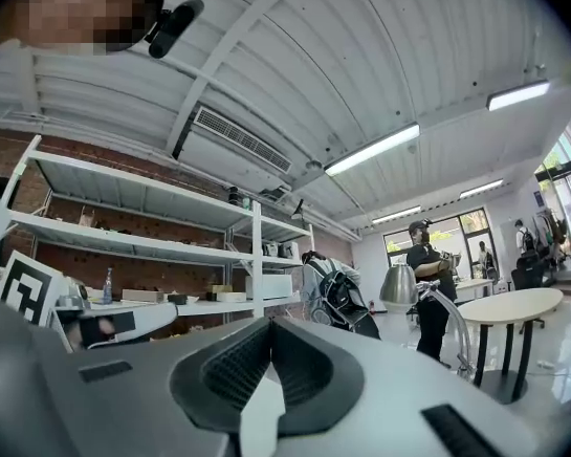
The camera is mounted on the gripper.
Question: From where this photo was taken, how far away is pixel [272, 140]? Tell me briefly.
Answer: 1.99 m, roughly.

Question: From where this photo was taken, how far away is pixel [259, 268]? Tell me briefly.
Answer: 1.40 m, roughly.

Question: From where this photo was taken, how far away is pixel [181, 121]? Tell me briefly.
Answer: 1.27 m, roughly.

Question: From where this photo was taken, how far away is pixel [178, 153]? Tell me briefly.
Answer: 1.70 m, roughly.

